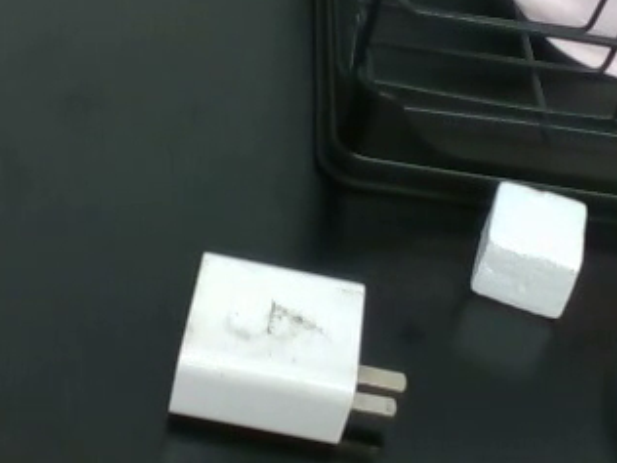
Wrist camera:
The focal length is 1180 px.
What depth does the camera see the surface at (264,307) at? It's roughly 37.2cm from the lens.
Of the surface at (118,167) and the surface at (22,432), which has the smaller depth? It looks like the surface at (22,432) is nearer.
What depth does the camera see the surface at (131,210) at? The depth is 42.8cm.
